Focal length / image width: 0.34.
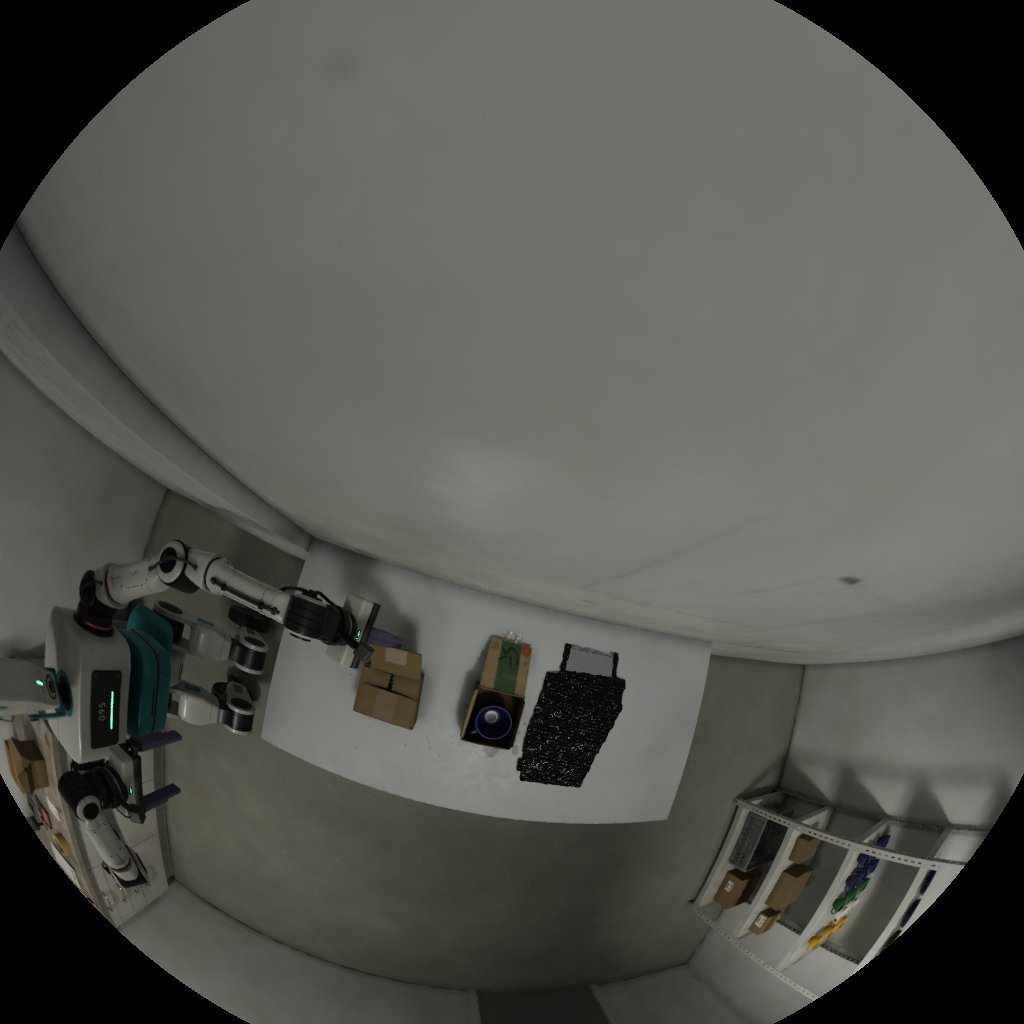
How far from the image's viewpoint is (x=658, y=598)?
1.534 feet

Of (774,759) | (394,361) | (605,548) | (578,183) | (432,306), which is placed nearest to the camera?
(578,183)

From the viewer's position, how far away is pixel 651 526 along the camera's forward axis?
0.796 feet

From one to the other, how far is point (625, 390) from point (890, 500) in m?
0.182

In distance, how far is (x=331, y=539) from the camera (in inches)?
30.26

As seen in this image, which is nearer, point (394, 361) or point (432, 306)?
point (432, 306)

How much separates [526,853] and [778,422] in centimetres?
195.6

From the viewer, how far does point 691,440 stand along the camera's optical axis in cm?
14.3

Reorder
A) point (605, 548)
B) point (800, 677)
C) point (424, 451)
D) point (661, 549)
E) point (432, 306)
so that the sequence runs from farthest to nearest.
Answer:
point (800, 677), point (605, 548), point (661, 549), point (424, 451), point (432, 306)

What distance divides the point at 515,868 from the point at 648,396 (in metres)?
2.021

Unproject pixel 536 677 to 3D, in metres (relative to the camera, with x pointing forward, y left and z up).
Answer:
(0.800, -0.061, -0.415)

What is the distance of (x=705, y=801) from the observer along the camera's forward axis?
1.264 metres

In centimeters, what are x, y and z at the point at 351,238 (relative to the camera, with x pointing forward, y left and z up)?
(8.3, 5.5, 9.3)

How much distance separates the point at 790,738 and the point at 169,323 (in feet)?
9.755

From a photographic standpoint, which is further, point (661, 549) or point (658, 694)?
point (658, 694)

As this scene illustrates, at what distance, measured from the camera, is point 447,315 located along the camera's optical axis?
4.46 inches

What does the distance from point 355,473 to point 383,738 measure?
2.411ft

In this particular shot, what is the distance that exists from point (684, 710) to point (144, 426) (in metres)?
1.308

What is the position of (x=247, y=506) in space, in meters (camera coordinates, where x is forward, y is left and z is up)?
(0.514, 0.491, 0.010)

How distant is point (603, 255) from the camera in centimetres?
7.8

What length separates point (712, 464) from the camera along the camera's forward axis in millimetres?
154

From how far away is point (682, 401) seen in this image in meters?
0.123

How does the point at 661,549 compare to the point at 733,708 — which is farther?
the point at 733,708
